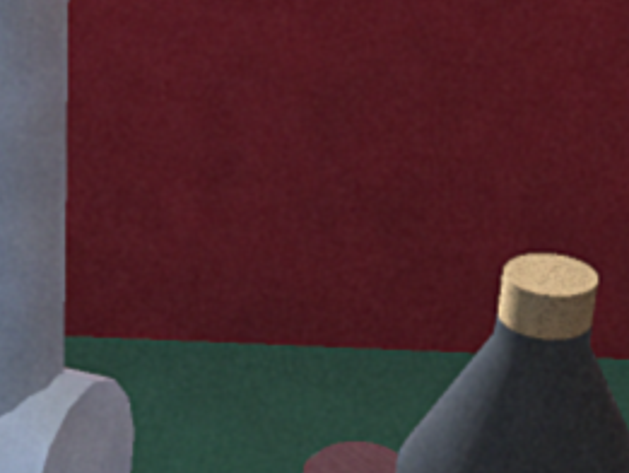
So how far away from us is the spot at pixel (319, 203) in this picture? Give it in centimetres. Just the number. 104.7
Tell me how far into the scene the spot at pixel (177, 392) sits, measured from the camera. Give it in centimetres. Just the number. 102.8
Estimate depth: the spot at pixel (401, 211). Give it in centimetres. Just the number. 104.9
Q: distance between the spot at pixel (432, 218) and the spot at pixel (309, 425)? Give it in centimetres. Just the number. 16.7
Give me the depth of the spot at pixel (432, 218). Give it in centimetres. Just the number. 105.1
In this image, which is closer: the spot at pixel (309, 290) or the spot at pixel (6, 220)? spot at pixel (6, 220)
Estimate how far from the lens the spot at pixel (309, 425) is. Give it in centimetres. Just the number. 99.8
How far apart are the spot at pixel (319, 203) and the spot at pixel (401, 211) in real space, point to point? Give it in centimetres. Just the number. 5.5
